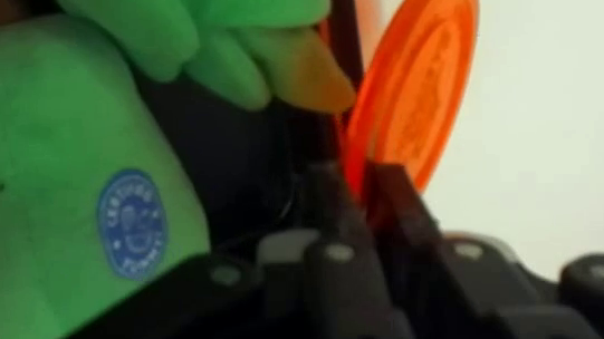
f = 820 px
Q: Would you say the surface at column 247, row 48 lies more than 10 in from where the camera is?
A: no
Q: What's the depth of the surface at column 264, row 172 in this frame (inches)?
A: 9.1 in
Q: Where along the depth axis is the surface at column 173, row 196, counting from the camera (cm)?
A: 16.9 cm
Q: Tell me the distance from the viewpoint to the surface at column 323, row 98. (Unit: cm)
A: 17.7 cm
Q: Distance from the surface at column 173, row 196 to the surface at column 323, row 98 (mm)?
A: 39 mm
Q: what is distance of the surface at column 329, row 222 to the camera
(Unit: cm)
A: 14.5 cm
